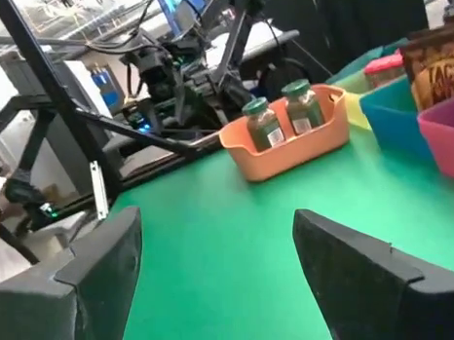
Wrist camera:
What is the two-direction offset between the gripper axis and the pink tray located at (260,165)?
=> Right 9.8 centimeters; down 12.1 centimeters
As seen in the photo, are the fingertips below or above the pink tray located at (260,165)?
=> Below
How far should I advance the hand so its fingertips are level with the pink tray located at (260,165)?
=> 38.0 centimeters
